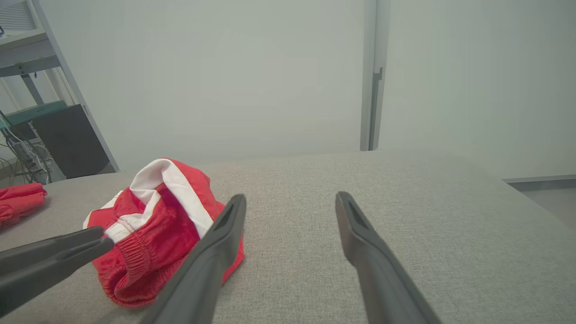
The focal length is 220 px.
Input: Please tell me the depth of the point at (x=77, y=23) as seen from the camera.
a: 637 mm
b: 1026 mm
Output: a: 637 mm
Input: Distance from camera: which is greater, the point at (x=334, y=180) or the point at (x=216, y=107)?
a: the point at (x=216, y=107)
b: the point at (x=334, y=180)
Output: a: the point at (x=216, y=107)
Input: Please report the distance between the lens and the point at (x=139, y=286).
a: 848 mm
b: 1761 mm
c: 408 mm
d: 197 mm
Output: d: 197 mm
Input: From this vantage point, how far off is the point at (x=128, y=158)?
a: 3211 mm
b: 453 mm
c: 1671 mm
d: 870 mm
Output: d: 870 mm
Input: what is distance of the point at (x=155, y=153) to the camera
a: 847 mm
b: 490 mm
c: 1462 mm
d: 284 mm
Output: a: 847 mm
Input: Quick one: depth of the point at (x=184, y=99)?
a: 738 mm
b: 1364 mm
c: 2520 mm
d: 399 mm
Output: a: 738 mm
